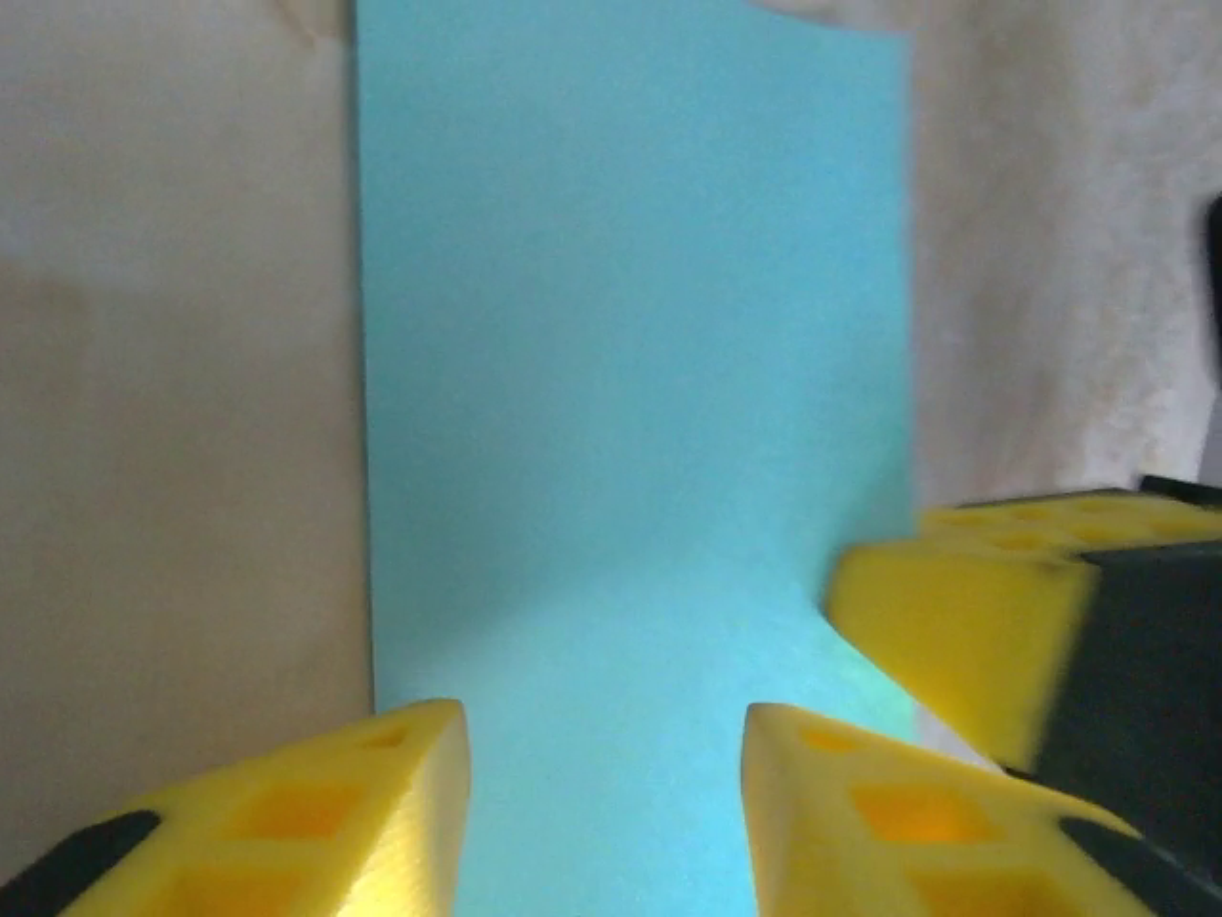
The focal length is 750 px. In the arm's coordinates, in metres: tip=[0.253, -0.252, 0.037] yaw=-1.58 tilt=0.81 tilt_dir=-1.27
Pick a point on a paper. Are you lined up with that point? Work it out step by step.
Paper: pixel (634, 266)
Where the gripper would land, going straight down: (491, 673)
Error right in the image ≈ 0.027 m
Error up in the image ≈ 0.058 m
Image right, in the arm's axes = (cos(yaw), sin(yaw)) = (cos(-1.58), sin(-1.58)) = (-0.009, -1.000)
Image up, in the arm's axes = (-sin(yaw), cos(yaw)) = (1.000, -0.009)
Move = error right * image right + error up * image up = 0.027 * (-0.009, -1.000) + 0.058 * (1.000, -0.009) = (0.058, -0.028) m
Goal = tip + move = (0.253, -0.252) + (0.058, -0.028) = (0.311, -0.280) m
Length of the move = sqrt(0.058^2 + (-0.028)^2) = 0.064 m
Lined up (within 0.02 m)? 0.064 >= 0.02, so no
